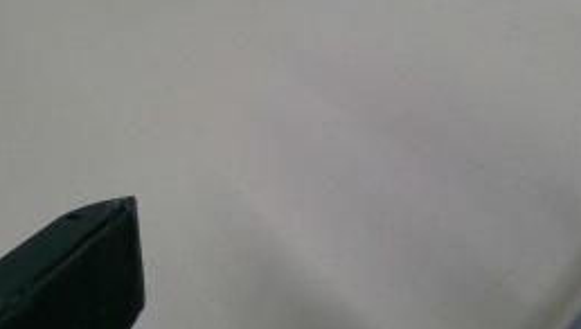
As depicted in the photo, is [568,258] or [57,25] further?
[57,25]

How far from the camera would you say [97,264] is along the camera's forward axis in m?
0.072

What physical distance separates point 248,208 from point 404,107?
0.059 meters

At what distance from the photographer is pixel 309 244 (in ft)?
0.458

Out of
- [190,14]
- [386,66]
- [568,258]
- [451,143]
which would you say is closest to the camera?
[568,258]

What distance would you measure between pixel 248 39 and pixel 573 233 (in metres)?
0.130

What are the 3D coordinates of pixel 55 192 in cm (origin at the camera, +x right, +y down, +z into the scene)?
(-7.9, 1.0, 17.2)

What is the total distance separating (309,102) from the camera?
0.546 ft

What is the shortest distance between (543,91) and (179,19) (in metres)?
0.143

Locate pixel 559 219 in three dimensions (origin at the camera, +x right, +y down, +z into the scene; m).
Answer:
(0.072, 0.015, 0.125)

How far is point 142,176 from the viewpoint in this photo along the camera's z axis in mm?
167

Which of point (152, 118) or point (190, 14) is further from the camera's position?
point (190, 14)

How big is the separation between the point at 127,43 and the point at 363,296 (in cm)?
14.2

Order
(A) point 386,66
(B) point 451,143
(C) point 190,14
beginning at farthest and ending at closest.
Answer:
(C) point 190,14
(A) point 386,66
(B) point 451,143

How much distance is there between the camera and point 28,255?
0.067 meters

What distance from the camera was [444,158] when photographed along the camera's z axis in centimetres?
14.3

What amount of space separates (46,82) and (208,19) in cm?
7.0

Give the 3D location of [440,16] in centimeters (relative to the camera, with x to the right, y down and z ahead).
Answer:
(5.4, -5.3, 17.2)

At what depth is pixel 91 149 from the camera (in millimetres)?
179

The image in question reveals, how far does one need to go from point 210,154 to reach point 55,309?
104 mm

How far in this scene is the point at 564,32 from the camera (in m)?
0.155

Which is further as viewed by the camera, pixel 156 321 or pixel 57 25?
pixel 57 25

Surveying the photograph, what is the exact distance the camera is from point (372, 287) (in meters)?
0.129
